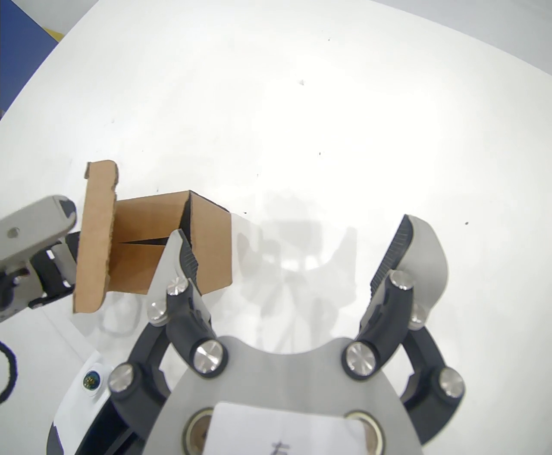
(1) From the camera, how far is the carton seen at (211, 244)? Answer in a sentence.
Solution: From where the picture was taken, the carton seen at (211, 244) is about 178 millimetres away.
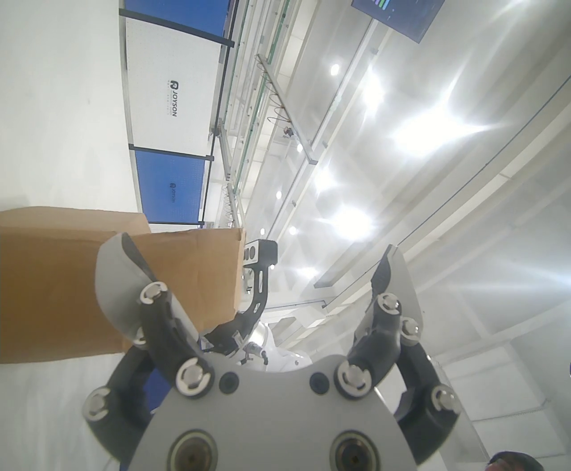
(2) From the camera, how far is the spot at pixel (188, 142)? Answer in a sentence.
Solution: From where the picture was taken, the spot at pixel (188, 142) is about 2838 millimetres away.
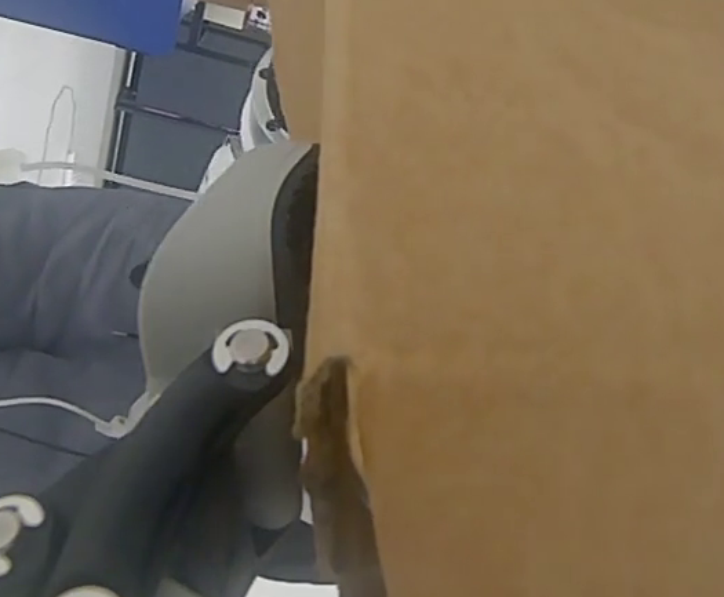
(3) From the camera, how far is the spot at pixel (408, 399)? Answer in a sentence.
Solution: From where the picture was taken, the spot at pixel (408, 399) is about 67 millimetres away.
